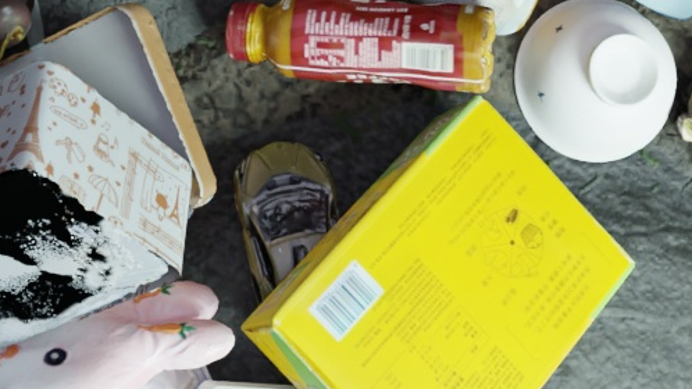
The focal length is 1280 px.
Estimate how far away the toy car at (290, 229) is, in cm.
84.6
